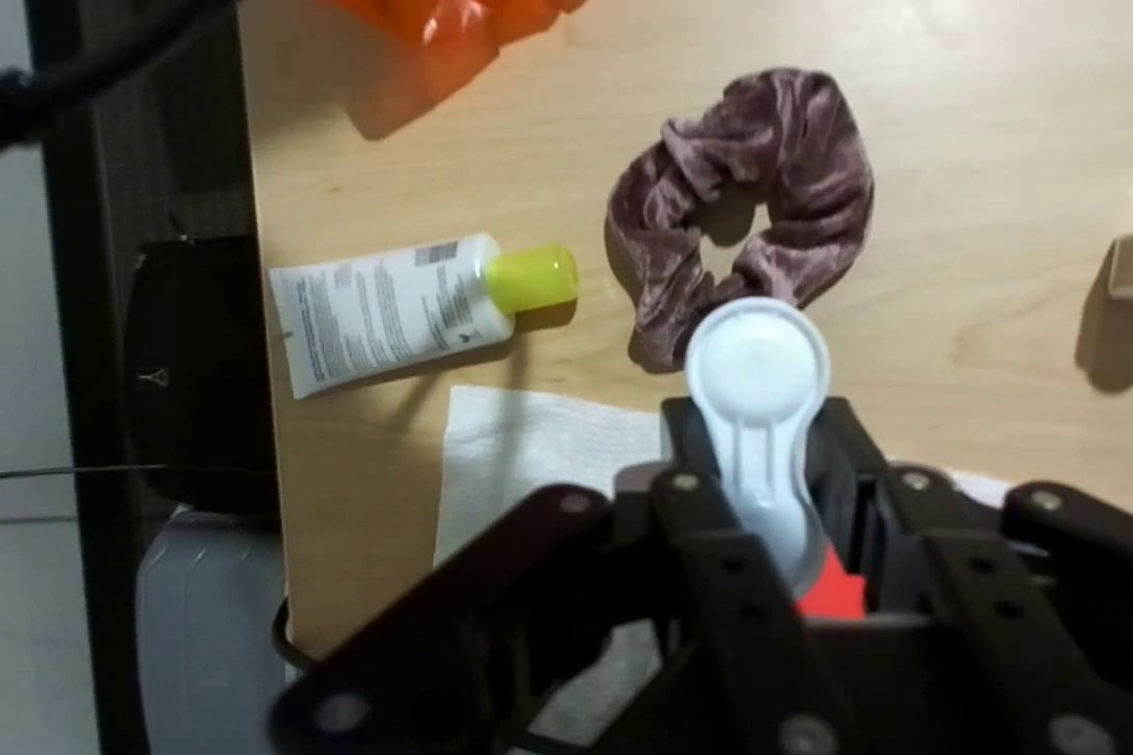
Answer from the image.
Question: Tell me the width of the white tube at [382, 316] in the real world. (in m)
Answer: 0.043 m.

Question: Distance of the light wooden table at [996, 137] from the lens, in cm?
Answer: 27.3 cm.

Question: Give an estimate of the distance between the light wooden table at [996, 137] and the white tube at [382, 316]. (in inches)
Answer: 9.1 in.

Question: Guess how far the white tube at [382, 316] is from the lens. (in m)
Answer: 0.290 m.

